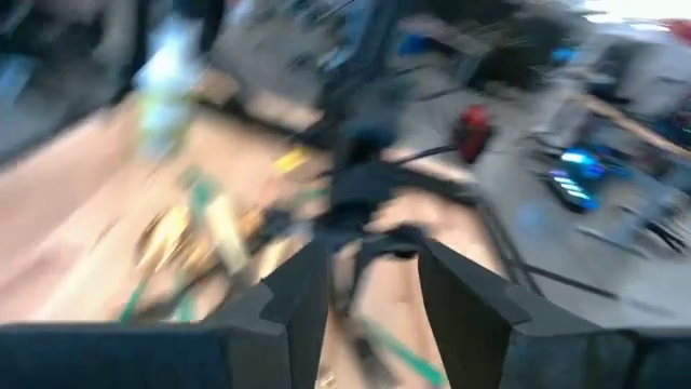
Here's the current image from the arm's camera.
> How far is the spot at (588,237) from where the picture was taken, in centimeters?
284.9 centimeters
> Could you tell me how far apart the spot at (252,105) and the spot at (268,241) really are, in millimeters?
390 millimeters
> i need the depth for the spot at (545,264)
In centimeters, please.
225.6 centimeters
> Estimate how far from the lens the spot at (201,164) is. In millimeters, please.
550 millimeters
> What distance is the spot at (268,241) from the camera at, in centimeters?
46.5 centimeters
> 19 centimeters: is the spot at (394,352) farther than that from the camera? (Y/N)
Y
